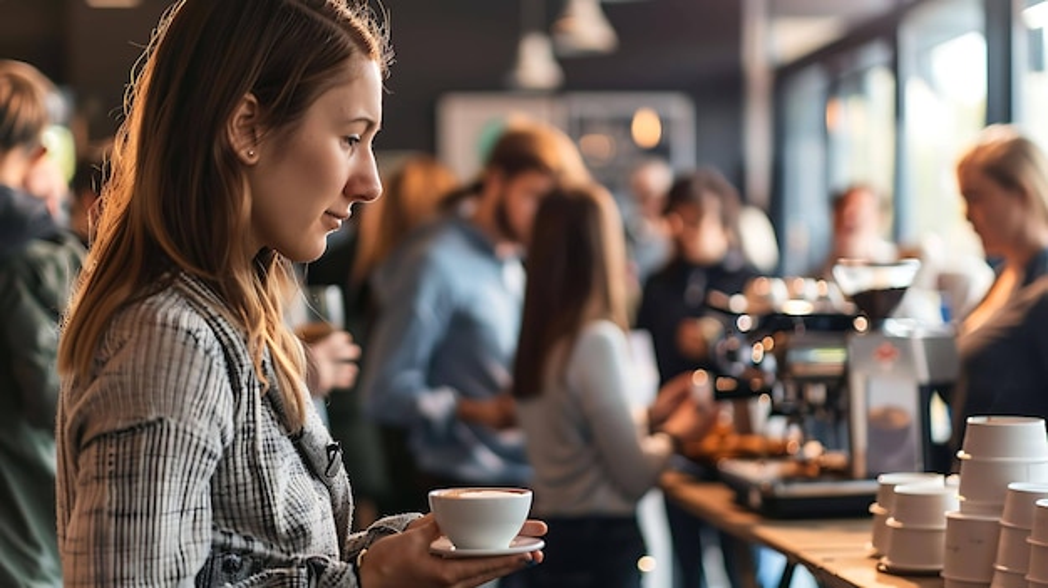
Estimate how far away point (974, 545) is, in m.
2.287
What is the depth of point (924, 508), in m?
2.510
